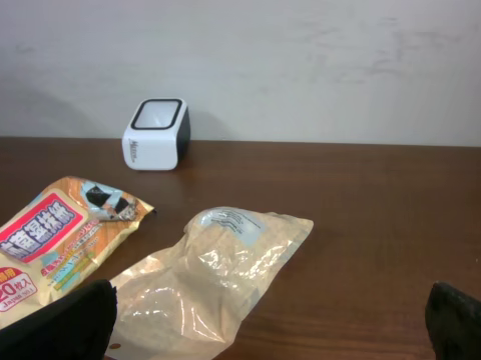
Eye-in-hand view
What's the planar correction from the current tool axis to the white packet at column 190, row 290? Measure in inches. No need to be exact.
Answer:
3 inches to the left and 5 inches down.
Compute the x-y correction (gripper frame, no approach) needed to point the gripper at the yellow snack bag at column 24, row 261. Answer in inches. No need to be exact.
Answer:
9 inches to the left and 5 inches down.
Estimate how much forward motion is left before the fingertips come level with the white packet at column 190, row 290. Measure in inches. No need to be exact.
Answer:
6 inches.
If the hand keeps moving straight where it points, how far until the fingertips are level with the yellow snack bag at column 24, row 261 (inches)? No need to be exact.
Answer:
7 inches.
